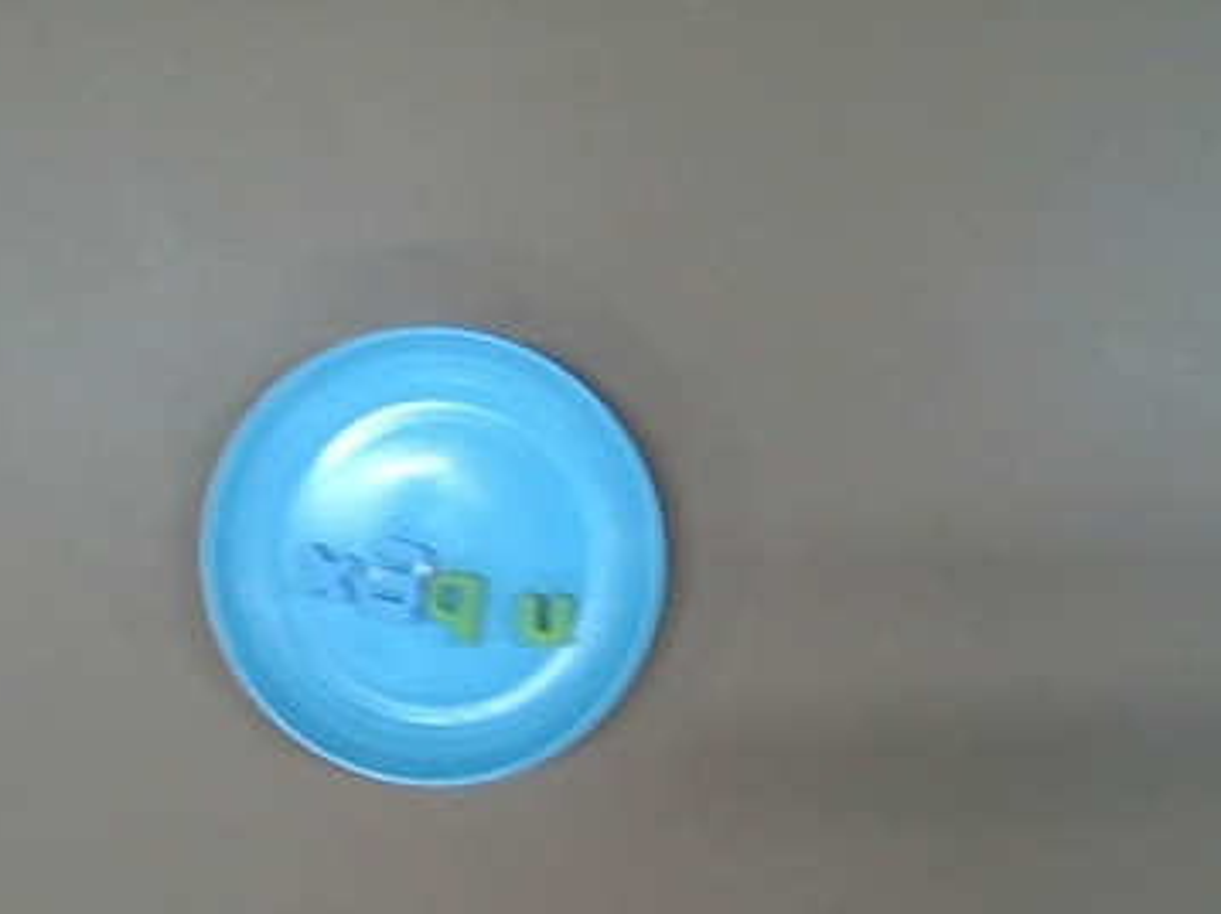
Check this for me: is the blue plate seen at (x=434, y=526) wider than 10 centimetres? Reply YES or NO.
=> YES
Express, in the camera's frame, the shift needed to bring the blue plate seen at (x=434, y=526) to the location of the small green letter seen at (x=448, y=595): left/right, up/down, forward/back. Answer in centimetres. Round it.
=> Right: 1 centimetre / down: 3 centimetres / forward: 0 centimetres
